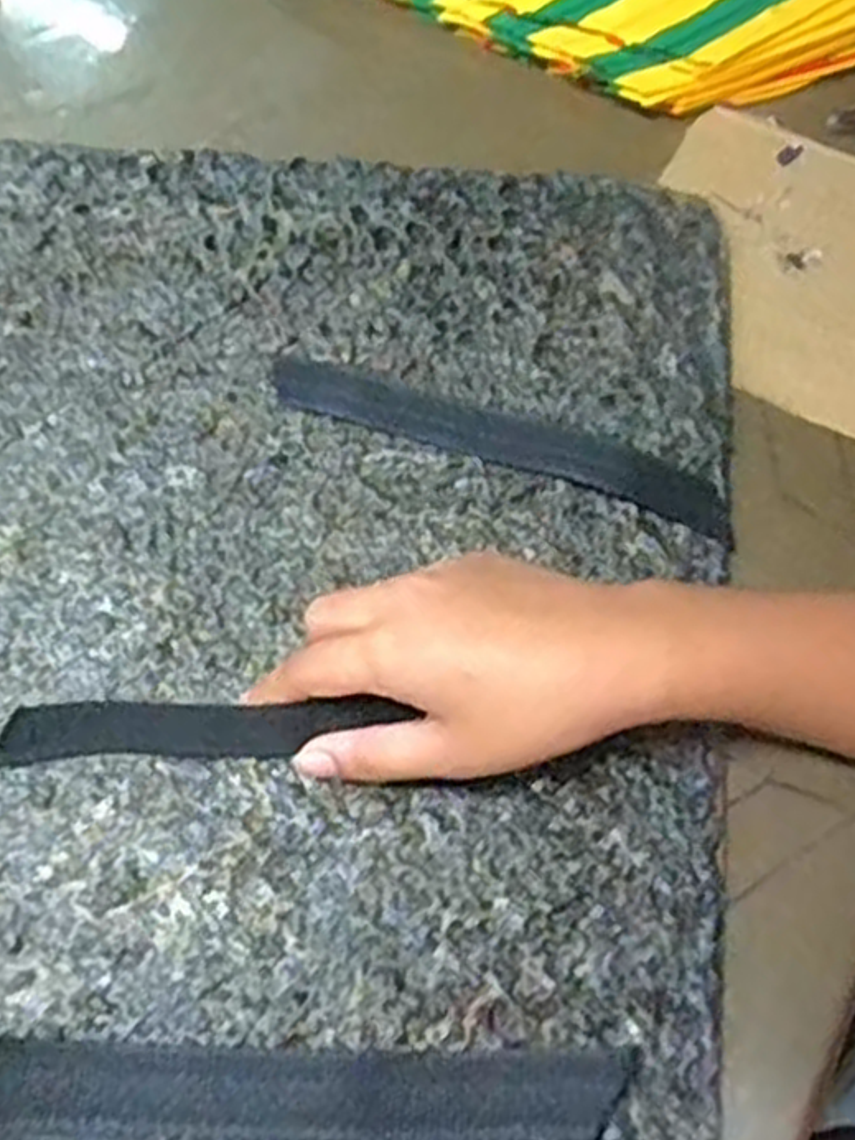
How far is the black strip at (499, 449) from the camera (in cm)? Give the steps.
Opposite edges: (271, 367), (727, 510)
True size ≈ 20.5 cm
Size in pixels = √((727 − 271)² + (510 − 367)²) = 478 px
Focal length ≈ 1120 px
Depth = focal length × true size ÷ size in pixels = 1120 × 20.5 ÷ 478 = 48.0 cm
